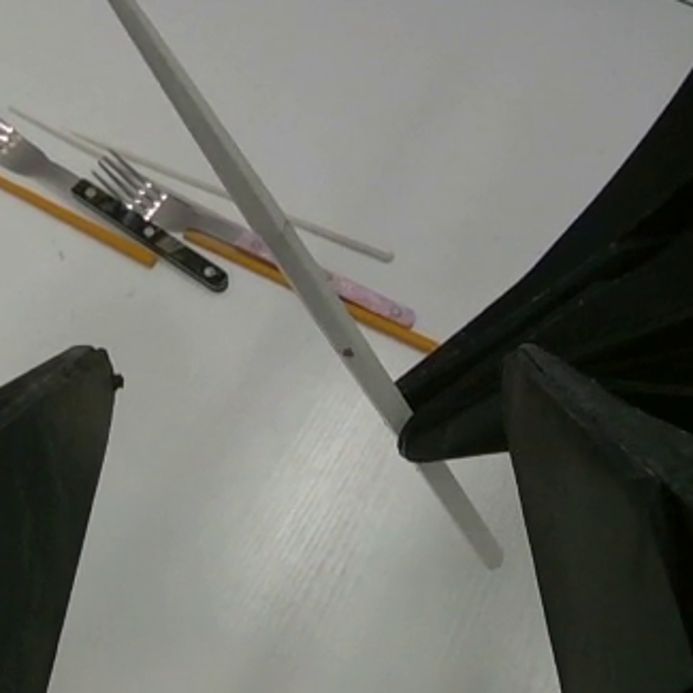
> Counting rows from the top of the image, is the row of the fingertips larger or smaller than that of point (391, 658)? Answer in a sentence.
The row number is smaller for the fingertips.
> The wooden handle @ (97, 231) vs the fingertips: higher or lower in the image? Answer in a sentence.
The wooden handle @ (97, 231) is higher in the image.
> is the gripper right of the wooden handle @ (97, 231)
yes
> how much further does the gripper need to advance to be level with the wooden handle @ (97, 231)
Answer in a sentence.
In the gripper's forward direction, the gap from the tips to the wooden handle @ (97, 231) measures 253 millimeters.
